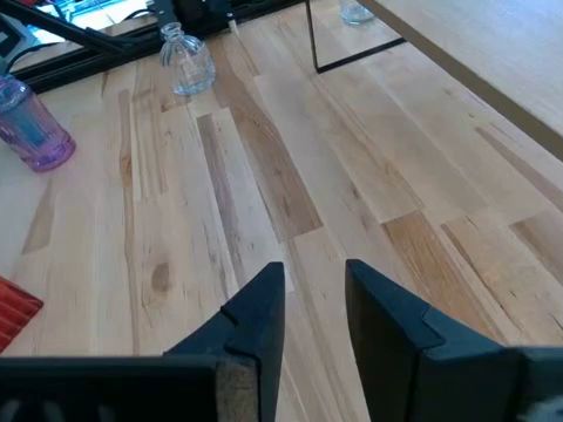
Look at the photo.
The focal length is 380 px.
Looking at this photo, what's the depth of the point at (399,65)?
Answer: 475 mm.
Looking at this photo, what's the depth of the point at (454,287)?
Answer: 284 mm.
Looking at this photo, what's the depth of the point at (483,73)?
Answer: 204 mm.
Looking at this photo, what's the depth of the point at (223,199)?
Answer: 387 mm.
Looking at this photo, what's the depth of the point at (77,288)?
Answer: 351 mm.
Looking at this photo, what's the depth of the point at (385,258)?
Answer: 310 mm.
